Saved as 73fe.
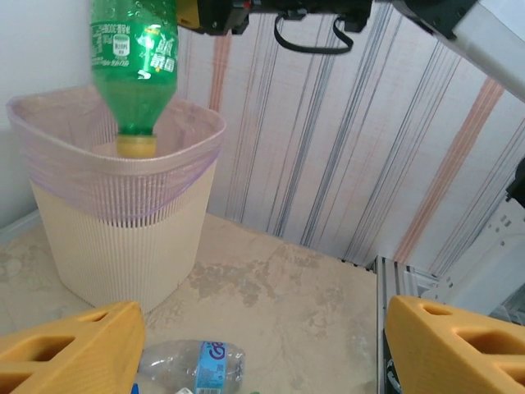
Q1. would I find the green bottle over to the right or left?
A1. left

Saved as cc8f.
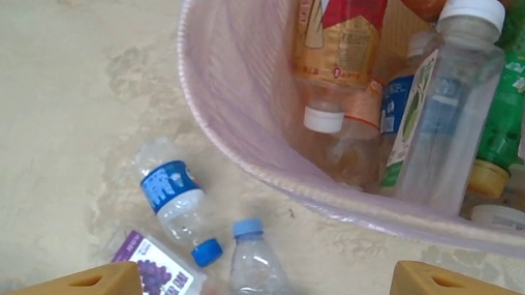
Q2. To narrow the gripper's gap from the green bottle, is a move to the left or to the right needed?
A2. right

